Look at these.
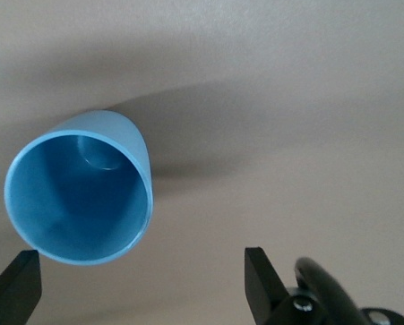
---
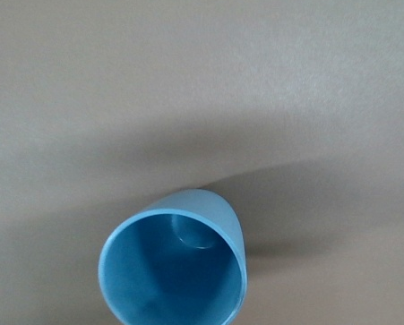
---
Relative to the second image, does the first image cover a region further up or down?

Down

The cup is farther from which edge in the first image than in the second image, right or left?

Right

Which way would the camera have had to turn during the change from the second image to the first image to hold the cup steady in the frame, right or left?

Left

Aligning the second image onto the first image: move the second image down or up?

Up

